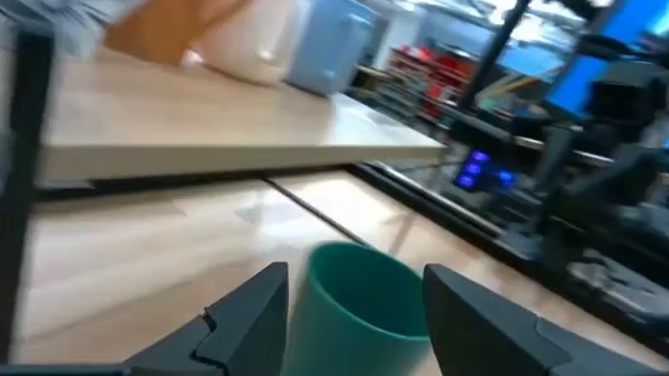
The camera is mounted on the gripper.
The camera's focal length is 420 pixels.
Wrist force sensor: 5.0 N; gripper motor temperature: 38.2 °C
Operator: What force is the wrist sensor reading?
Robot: 5.0 N
Operator: which one closer to camera, the spot at (367, 344) or the spot at (165, 158)?
Robot: the spot at (165, 158)
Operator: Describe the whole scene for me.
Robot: A gripper's dark fingers are at the bottom of the view, on either side of a green cup-like container on a pale wooden surface. A raised wooden shelf above it holds some blurry containers. Black equipment stands on the right, with a cluttered workspace in the background.
Operator: I want to know how far the green cup seen at (353, 326) is from the spot at (367, 344). In cm, please.
Robot: 1.0 cm
Operator: Camera-wise, the spot at (550, 262) or the green cup seen at (353, 326), which is closer?
Robot: the green cup seen at (353, 326)
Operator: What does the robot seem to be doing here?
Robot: Picking up or placing a cup
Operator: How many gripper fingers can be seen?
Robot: Two
